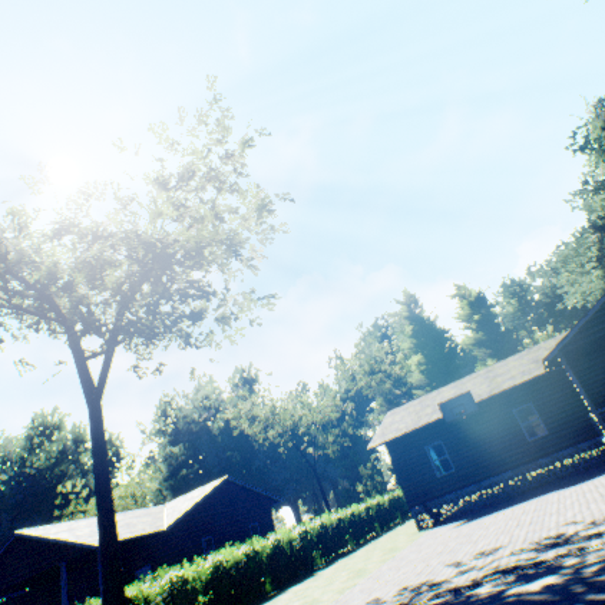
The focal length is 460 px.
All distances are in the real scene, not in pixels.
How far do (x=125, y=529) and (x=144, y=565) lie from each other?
3598 mm

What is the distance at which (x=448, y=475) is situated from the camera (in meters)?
24.6

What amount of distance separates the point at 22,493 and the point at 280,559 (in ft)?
254

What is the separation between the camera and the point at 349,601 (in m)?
12.7

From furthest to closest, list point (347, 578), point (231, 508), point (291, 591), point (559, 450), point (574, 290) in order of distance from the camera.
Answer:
point (574, 290) > point (231, 508) > point (559, 450) > point (291, 591) > point (347, 578)

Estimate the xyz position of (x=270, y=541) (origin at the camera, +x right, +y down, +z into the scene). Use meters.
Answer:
(-1.60, 12.18, 25.36)

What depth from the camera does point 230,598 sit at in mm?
21585

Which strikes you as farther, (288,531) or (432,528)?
(288,531)

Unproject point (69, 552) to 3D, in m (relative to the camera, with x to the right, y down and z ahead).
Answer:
(-11.31, 11.99, 24.29)

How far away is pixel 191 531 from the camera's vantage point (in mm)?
28749

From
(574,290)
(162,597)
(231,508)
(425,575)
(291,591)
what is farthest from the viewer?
(574,290)

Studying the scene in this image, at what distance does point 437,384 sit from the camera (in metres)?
59.0

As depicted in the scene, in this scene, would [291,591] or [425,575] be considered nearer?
[425,575]

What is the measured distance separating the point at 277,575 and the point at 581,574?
21547 millimetres

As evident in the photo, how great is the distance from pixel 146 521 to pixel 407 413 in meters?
16.5

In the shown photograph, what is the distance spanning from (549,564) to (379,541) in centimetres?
2291

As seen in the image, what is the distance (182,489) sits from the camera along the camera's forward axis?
7923 centimetres

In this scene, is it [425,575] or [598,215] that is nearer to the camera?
[425,575]

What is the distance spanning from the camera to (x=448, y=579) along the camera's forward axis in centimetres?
1043

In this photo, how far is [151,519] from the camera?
28.8 metres

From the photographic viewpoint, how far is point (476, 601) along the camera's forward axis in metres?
7.63

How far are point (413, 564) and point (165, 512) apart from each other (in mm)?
21409

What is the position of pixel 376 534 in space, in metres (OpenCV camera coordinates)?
(5.60, 16.95, 35.99)
